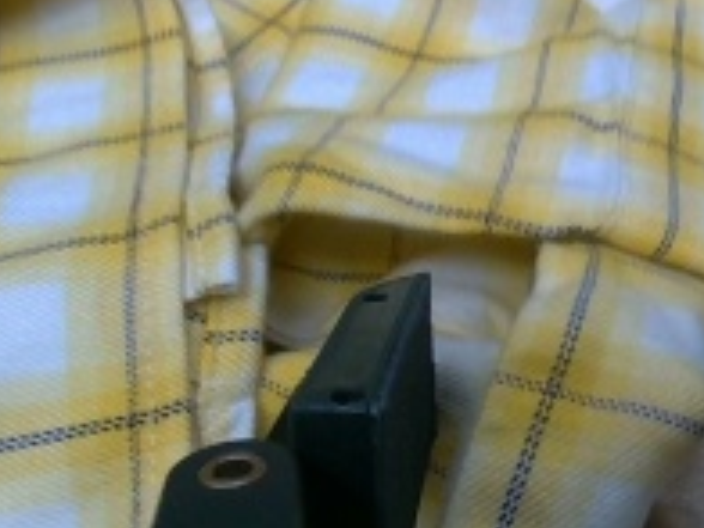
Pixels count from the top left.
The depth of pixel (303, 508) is 6.7 cm.
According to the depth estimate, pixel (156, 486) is 10.4 cm from the camera.
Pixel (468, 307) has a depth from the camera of 11.4 cm.
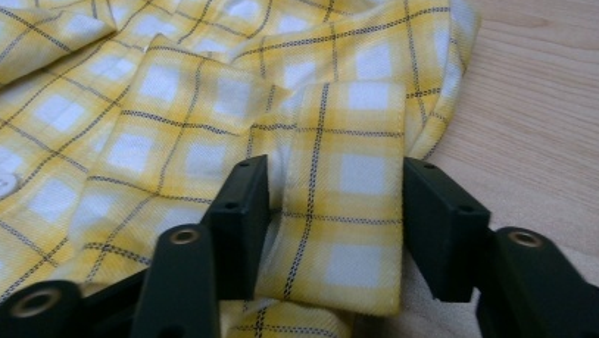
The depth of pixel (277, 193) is 9.1 cm.
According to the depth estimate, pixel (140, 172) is 11.0 cm from the camera.
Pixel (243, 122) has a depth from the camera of 11.7 cm.
